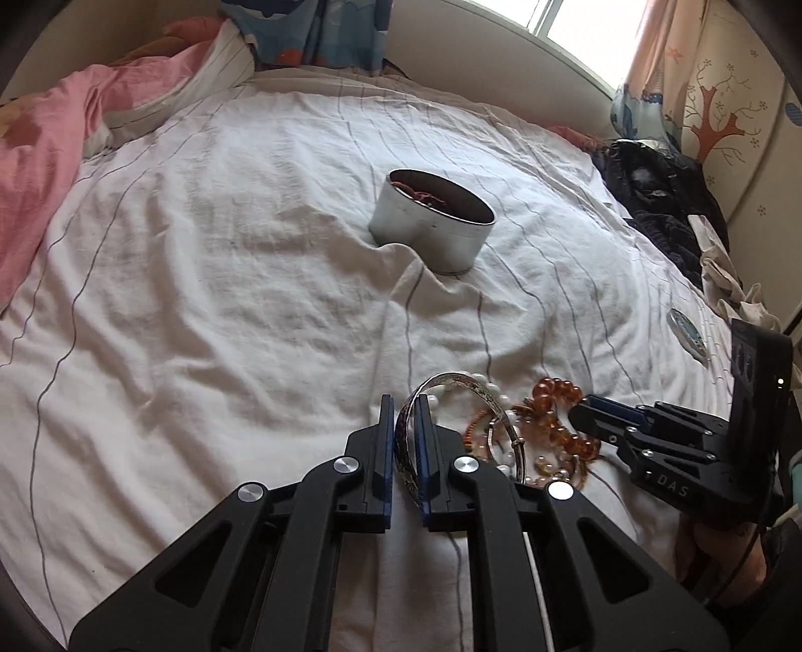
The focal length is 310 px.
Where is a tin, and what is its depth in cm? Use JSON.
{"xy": [431, 228], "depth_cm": 21.0}
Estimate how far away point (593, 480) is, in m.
0.138
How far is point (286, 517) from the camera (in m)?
0.062
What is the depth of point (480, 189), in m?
0.367
